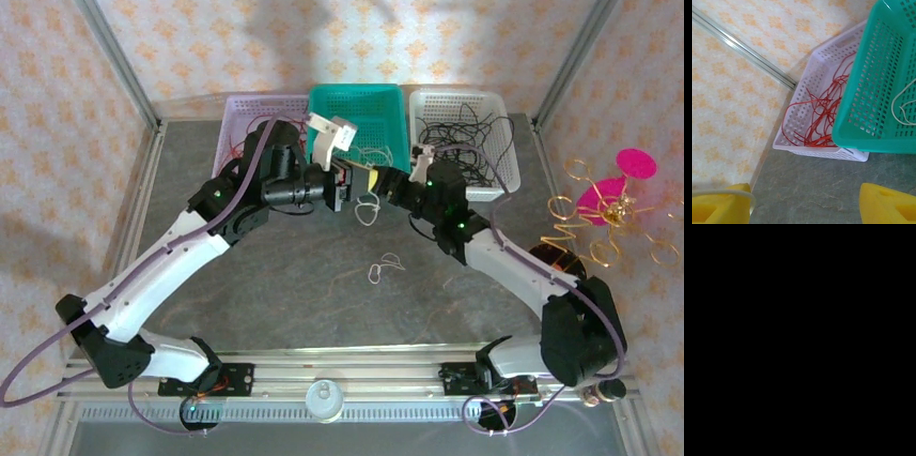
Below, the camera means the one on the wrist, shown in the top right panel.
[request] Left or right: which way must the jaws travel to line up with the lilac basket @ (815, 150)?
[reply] Hmm, right.
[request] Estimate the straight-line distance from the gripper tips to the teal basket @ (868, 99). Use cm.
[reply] 30 cm away.
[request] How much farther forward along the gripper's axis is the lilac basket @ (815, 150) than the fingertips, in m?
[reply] 0.24 m ahead.
